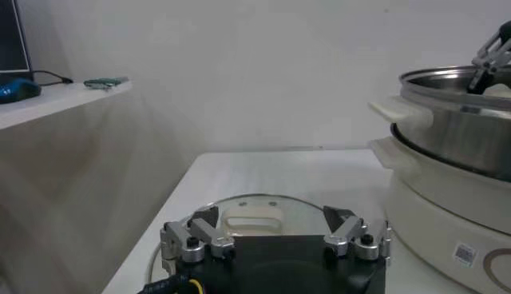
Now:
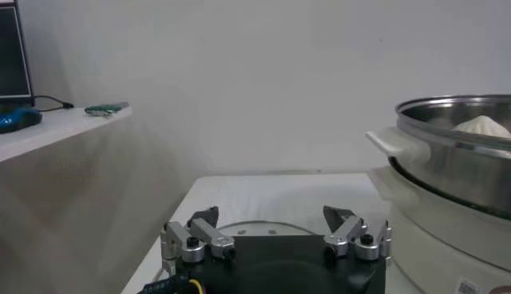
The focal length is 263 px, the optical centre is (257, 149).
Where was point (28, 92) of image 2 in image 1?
[26, 67]
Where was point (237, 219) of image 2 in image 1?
[237, 192]
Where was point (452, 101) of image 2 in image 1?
[457, 72]
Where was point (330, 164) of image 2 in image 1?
[332, 140]
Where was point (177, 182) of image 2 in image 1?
[179, 159]
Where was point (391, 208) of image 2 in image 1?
[392, 177]
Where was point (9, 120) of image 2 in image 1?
[7, 90]
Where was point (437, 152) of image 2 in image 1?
[440, 118]
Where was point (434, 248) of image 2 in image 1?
[433, 215]
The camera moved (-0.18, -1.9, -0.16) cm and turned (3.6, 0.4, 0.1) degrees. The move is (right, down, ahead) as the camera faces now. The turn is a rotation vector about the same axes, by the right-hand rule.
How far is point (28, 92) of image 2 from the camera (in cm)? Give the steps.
In image 1: (26, 67)
Lens distortion: small
Corrected for the turn = (26, 67) rotated by (-3.6, -0.4, -0.1) degrees = (27, 85)
Parallax in y = 85 - 92 = -7 px, too small to triangulate
Estimated depth ~ 61.0 cm
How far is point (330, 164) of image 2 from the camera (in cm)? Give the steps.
In image 1: (332, 140)
Lens distortion: small
Corrected for the turn = (332, 140) rotated by (-3.6, -0.4, -0.1) degrees = (330, 156)
Parallax in y = 156 - 164 = -8 px, too small to triangulate
Estimated depth ~ 68.9 cm
